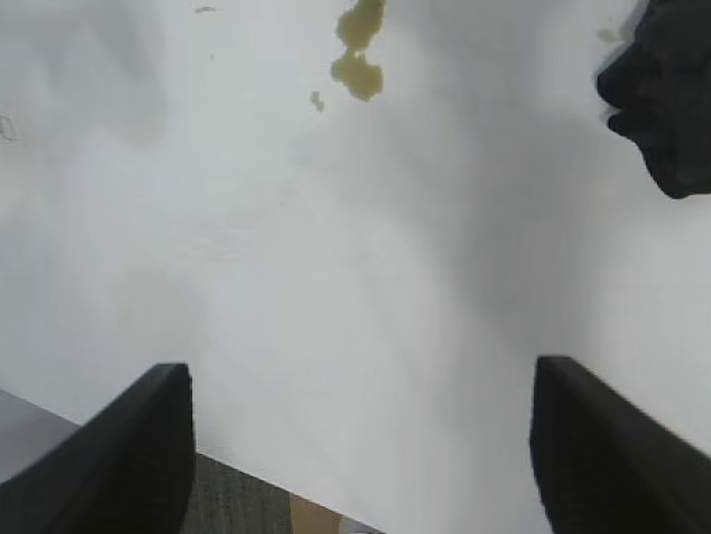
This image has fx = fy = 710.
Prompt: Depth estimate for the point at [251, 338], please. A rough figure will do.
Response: about 19 inches

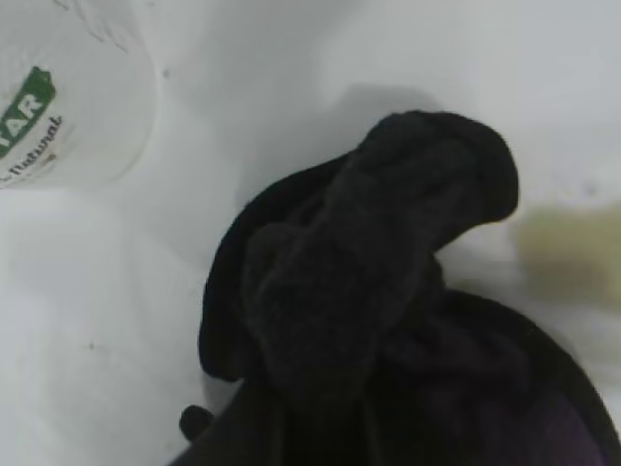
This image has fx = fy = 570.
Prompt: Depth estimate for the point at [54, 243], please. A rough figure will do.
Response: about 7 inches

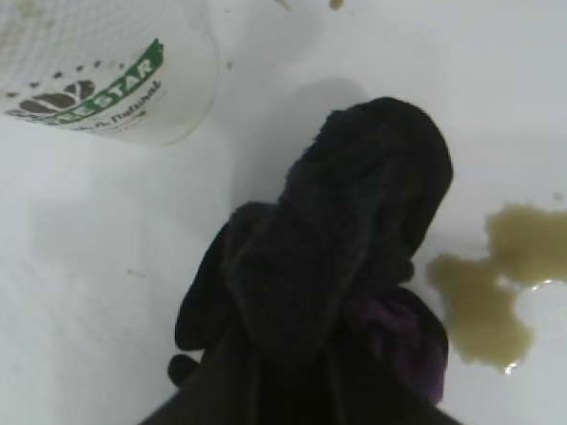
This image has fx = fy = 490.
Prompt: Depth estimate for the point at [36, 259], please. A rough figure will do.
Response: about 8 inches

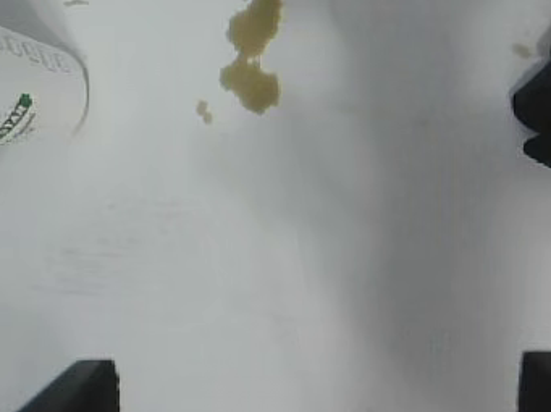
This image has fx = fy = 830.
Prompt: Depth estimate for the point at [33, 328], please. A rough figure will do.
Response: about 21 inches

